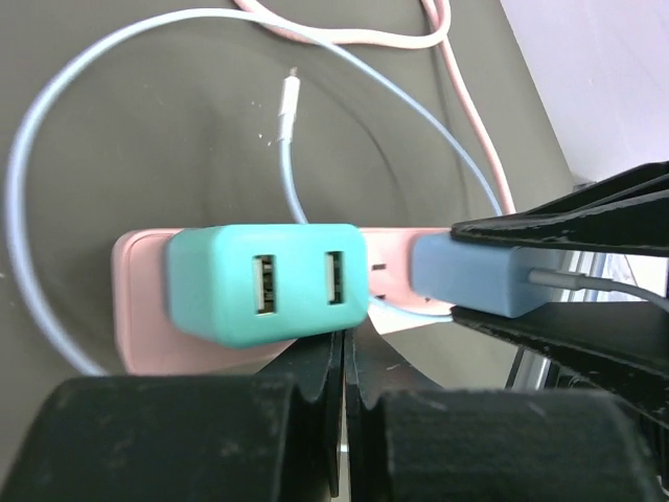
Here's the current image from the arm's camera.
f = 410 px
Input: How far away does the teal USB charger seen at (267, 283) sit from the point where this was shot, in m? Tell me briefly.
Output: Estimated at 0.089 meters.
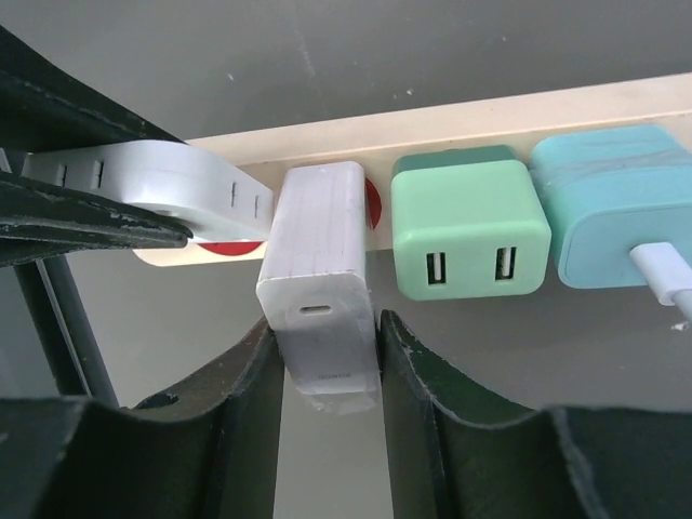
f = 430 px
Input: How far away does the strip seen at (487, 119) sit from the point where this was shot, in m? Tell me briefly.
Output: Estimated at 0.139 meters.
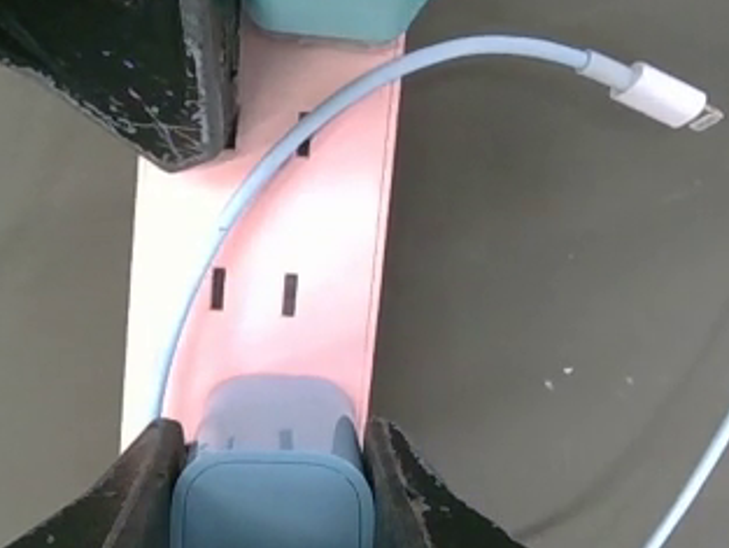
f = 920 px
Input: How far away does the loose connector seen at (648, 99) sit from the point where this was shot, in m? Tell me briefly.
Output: Estimated at 0.190 meters.
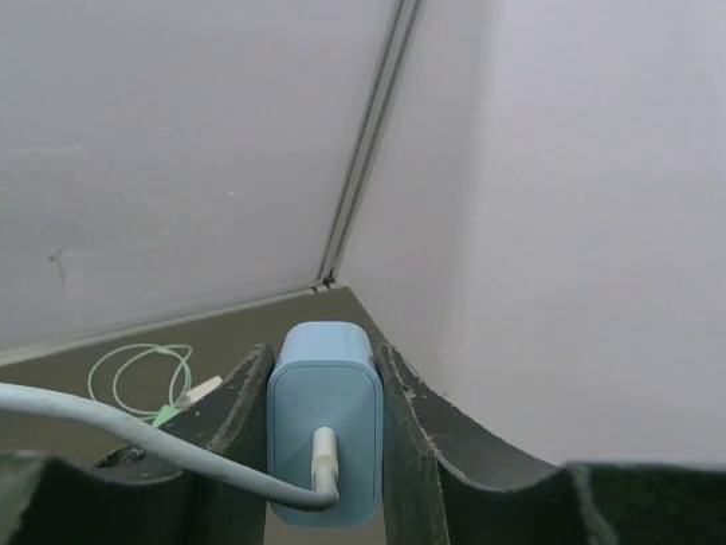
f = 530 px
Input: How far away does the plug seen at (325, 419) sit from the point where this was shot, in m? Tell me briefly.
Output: Estimated at 0.123 meters.
